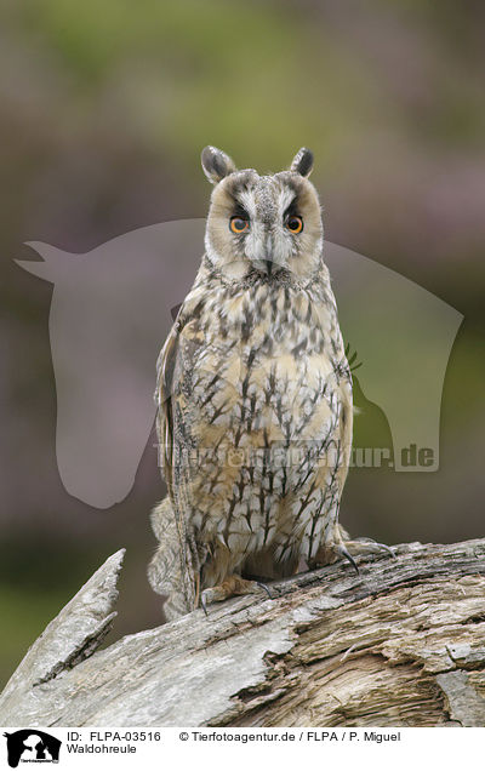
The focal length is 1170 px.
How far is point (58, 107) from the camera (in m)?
0.893
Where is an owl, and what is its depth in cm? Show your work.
Location: (254, 398)
Endpoints: (239, 590), (268, 176)
Size in pixels = √((268 − 239)² + (590 − 176)²) = 415 px
True size ≈ 29.0 cm
Depth = focal length × true size ÷ size in pixels = 1170 × 29.0 ÷ 415 = 81.8 cm
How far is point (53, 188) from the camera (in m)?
0.886
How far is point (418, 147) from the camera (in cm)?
90.1
